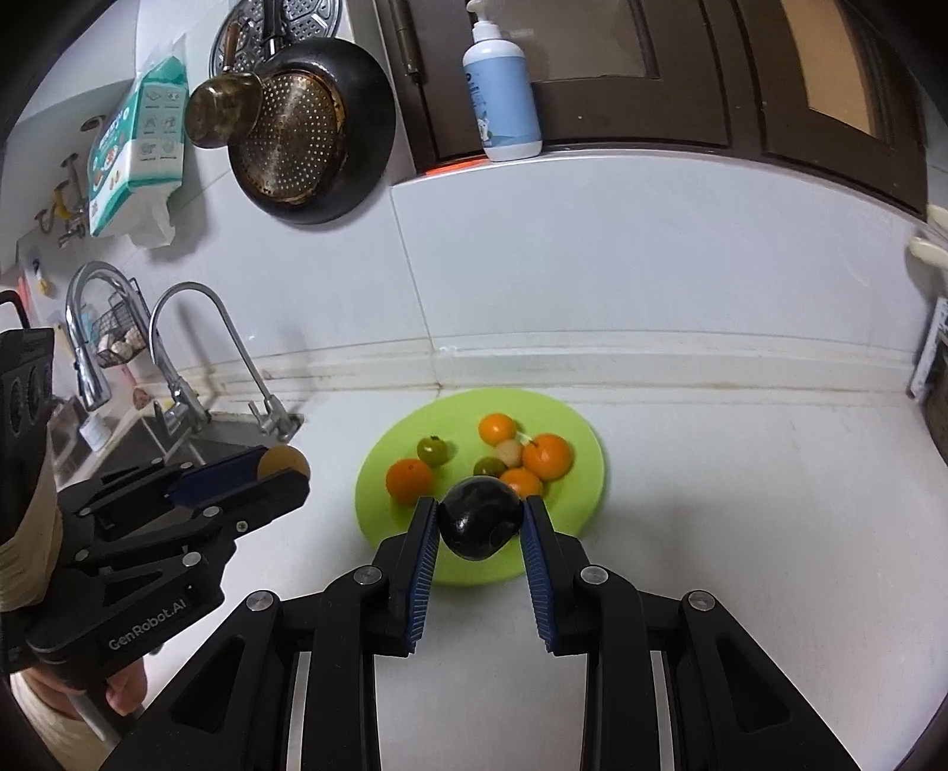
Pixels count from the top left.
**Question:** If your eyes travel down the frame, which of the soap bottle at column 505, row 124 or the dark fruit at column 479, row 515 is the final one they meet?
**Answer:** the dark fruit

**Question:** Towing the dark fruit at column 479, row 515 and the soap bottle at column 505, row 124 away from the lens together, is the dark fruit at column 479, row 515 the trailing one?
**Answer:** yes

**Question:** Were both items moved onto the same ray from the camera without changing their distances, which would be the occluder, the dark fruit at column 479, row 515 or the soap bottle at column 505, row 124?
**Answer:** the dark fruit

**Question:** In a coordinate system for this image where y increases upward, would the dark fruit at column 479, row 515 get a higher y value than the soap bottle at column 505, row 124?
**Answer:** no

